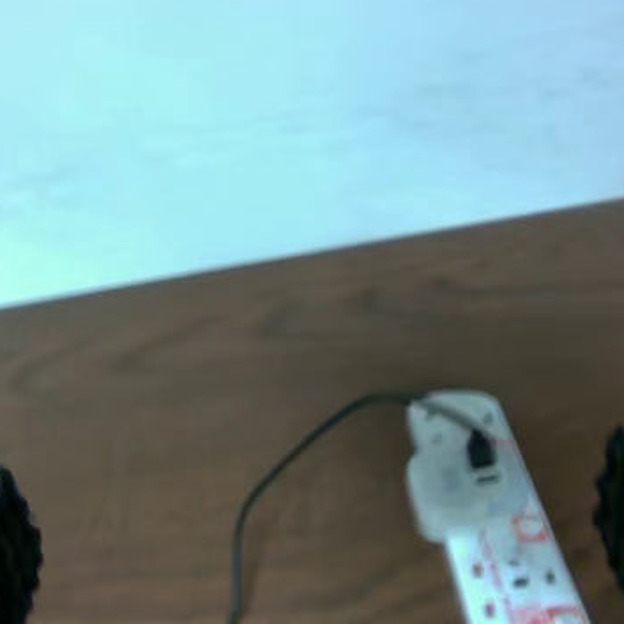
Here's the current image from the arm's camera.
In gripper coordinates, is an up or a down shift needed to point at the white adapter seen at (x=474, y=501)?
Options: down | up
down
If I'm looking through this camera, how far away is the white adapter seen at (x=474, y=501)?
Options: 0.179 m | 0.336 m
0.336 m
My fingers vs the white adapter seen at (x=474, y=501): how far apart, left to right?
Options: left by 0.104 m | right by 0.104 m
right by 0.104 m
